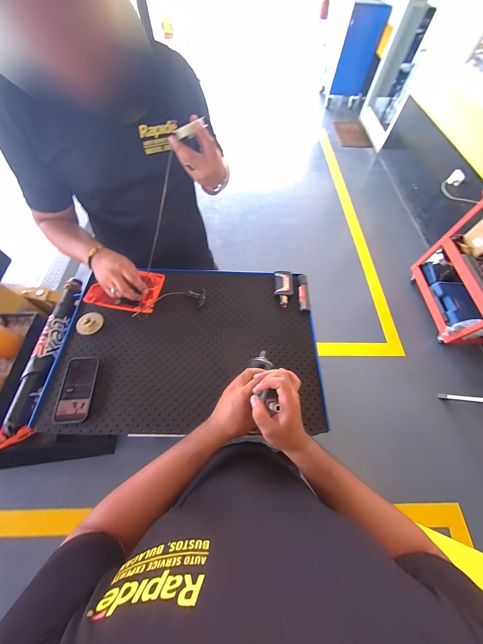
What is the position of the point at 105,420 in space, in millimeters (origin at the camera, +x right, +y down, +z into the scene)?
(-309, 223, 511)

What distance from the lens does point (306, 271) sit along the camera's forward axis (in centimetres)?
185.8

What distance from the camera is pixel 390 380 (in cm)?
174.0

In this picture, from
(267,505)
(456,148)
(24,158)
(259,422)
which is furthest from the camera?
(456,148)

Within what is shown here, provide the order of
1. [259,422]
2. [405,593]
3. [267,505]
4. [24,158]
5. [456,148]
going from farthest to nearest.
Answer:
[456,148] > [24,158] > [259,422] > [267,505] > [405,593]

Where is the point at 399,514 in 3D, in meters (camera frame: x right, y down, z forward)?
(0.236, 0.289, 0.337)

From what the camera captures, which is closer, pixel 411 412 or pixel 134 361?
pixel 134 361

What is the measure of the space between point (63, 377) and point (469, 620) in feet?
2.386

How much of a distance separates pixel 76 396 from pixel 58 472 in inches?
47.74

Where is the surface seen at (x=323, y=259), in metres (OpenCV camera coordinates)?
(0.678, -0.518, 1.850)

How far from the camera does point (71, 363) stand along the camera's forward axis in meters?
0.559

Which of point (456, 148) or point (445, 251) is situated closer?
point (445, 251)

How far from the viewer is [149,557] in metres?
0.216

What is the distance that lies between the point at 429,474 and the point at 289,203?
2.659 metres

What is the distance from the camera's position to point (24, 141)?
468 mm

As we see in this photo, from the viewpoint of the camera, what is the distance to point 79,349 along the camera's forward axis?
583 mm

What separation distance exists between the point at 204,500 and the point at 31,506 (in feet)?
5.507

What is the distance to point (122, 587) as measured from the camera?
19.2 centimetres

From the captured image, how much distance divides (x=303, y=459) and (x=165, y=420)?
31.6cm

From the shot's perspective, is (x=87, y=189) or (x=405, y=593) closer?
(x=405, y=593)

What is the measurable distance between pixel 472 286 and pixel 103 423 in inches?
80.00

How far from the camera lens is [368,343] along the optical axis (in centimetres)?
178.1

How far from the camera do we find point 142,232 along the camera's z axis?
2.186 feet
